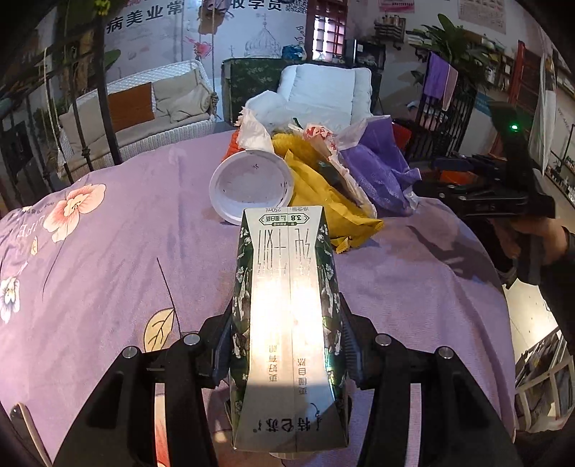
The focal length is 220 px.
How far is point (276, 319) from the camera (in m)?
0.090
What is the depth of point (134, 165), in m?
0.322
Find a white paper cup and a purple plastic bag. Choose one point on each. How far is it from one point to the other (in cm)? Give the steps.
White paper cup: at (251, 185), depth ≈ 25.7 cm
Purple plastic bag: at (381, 169), depth ≈ 24.8 cm
Gap across the image ≈ 16.2 cm
Depth gap = 25.7 − 24.8 = 0.9 cm
Distance = √(gap across the image² + depth gap²) = √(16.2² + 0.9²) = 16.2 cm
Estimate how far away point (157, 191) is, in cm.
28.0
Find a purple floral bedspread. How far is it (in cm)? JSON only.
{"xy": [107, 252], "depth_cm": 20.1}
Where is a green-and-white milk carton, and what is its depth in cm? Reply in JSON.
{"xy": [287, 309], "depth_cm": 9.2}
